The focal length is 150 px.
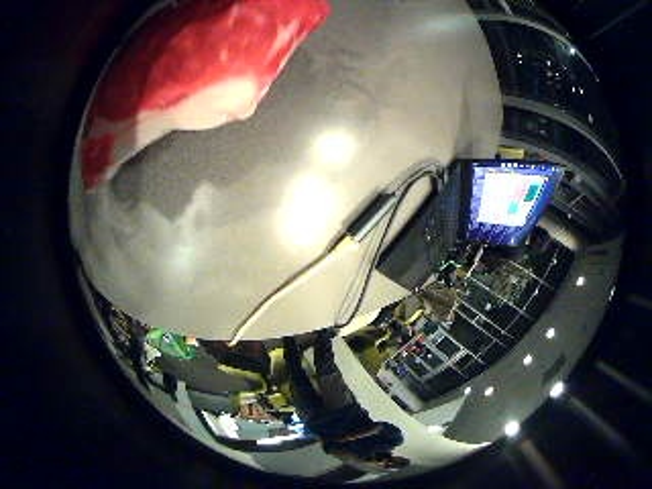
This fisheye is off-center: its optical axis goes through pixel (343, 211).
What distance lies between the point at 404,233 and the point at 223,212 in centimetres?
22.5

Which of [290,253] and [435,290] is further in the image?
[435,290]

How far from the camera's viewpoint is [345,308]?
9.52 inches

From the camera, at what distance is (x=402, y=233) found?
227 millimetres

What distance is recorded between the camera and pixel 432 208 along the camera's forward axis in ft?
0.77

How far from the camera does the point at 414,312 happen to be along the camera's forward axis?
228.3cm

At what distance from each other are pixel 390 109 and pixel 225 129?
145 mm

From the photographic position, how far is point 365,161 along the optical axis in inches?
5.74

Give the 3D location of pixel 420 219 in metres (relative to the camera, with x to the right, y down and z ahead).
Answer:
(0.114, 0.023, 0.223)

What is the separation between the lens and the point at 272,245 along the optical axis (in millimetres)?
124

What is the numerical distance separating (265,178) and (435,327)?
6591 mm

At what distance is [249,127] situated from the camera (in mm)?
83

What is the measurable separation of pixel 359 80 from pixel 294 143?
0.260ft

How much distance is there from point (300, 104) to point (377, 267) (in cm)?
21.8

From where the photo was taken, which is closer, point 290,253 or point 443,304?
point 290,253

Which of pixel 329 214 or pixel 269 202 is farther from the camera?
pixel 329 214

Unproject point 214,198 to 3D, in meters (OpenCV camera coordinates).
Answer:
(-0.093, -0.004, 0.086)

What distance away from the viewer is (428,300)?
104.9cm

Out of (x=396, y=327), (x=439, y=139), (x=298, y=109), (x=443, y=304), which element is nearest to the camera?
(x=298, y=109)

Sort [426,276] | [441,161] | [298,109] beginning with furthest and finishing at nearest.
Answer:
1. [426,276]
2. [441,161]
3. [298,109]

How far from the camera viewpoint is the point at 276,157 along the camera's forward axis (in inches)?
3.98

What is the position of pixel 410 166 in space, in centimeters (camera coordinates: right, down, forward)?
(8.3, -5.0, 18.7)

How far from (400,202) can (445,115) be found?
0.541ft
